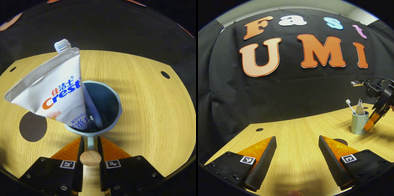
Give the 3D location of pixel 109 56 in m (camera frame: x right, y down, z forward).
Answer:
(0.058, -0.225, 0.368)

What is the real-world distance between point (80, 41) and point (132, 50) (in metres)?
0.267

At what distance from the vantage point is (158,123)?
0.192 meters

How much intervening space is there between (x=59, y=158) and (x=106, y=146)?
66mm

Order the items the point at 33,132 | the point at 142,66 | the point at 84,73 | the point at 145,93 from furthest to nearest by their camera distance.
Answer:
the point at 142,66, the point at 84,73, the point at 145,93, the point at 33,132

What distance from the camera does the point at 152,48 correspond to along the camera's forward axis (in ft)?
0.997

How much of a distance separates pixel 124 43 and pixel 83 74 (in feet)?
0.915

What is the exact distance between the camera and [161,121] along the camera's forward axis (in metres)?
0.194

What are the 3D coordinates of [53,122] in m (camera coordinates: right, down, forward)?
(-0.107, 0.066, 0.183)

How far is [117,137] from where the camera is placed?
172mm

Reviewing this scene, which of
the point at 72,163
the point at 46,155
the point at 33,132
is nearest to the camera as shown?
the point at 72,163

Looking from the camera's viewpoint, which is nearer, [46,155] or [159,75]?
[46,155]

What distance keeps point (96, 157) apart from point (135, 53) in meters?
0.500

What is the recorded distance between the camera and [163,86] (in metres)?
0.277

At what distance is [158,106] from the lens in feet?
0.734

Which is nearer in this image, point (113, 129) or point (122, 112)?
point (113, 129)

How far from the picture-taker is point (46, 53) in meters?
0.400

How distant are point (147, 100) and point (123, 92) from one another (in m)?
0.078

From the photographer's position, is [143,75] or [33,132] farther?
[143,75]

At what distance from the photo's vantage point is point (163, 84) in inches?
11.19

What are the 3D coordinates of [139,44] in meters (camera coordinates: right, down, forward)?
(0.210, -0.293, 0.311)

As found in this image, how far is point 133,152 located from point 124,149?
0.025 m

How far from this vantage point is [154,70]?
0.337 meters
